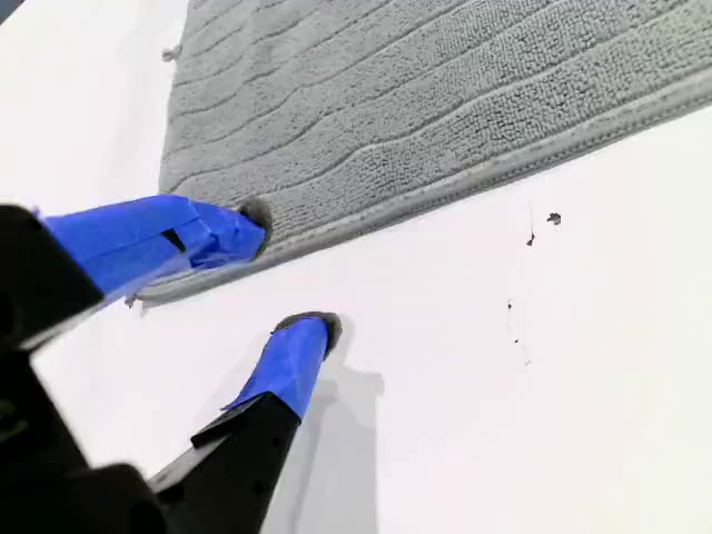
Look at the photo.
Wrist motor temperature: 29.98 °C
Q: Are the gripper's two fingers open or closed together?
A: The two fingers are open, with a gap between them.
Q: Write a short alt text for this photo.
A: Blue-taped gripper beside a grey cloth
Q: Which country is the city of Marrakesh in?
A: Morocco
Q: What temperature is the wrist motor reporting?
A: 29.98 °C
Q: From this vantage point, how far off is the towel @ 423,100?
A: 0.168 metres
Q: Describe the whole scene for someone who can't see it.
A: A black gripper with blue-taped, dark-tipped fingers reaches in from the left over a white surface. A grey, textured cloth with wavy lines lies across the top, and one fingertip is at its edge. There are a few small dark marks on the white surface to the right.
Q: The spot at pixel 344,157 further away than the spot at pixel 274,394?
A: yep
